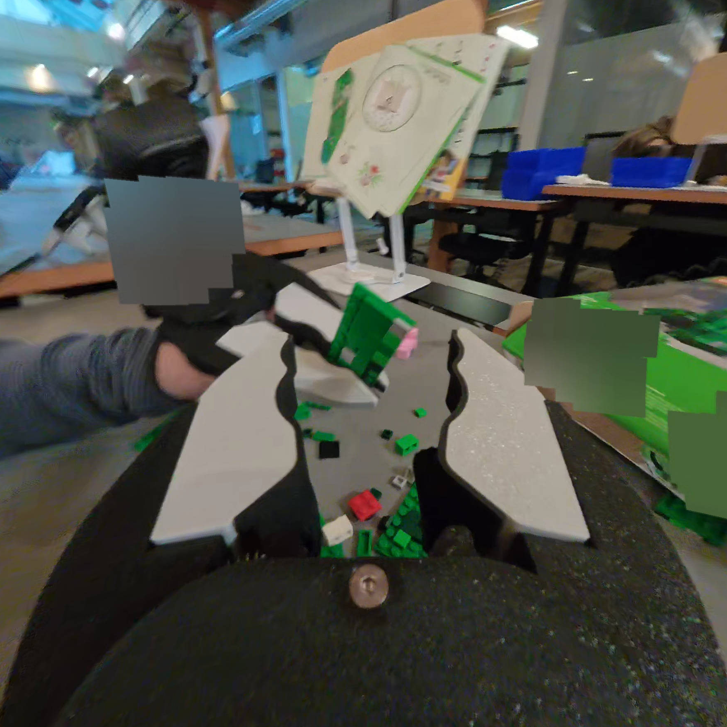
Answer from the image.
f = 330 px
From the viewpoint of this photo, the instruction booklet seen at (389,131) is 17.3 inches away.
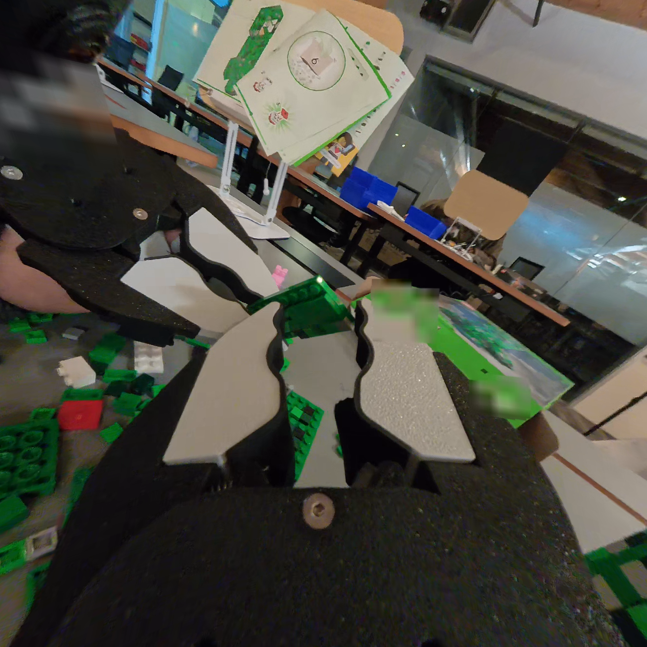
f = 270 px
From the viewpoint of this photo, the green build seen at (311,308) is 5.4 inches away.
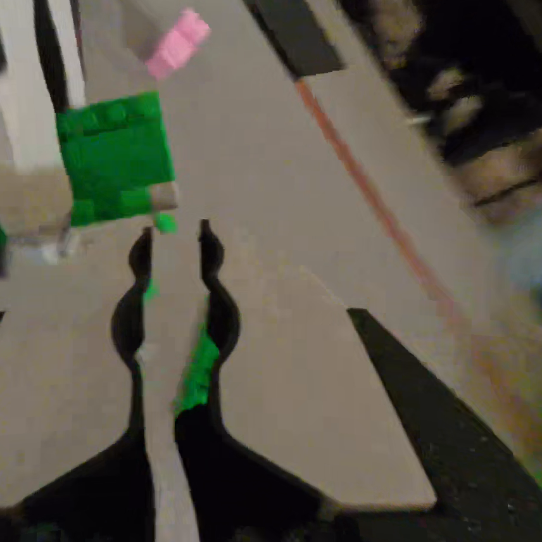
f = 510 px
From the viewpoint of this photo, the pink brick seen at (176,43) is 11.1 inches away.
